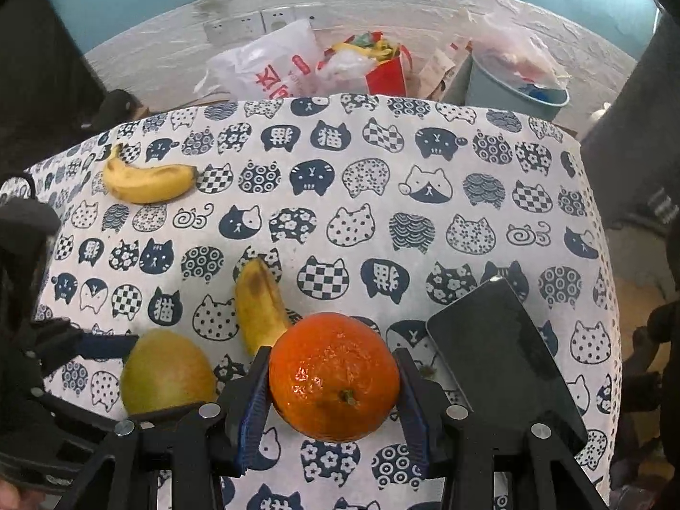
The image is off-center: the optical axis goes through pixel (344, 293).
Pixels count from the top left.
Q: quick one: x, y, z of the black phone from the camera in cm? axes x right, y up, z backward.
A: (12.3, -5.2, -17.9)
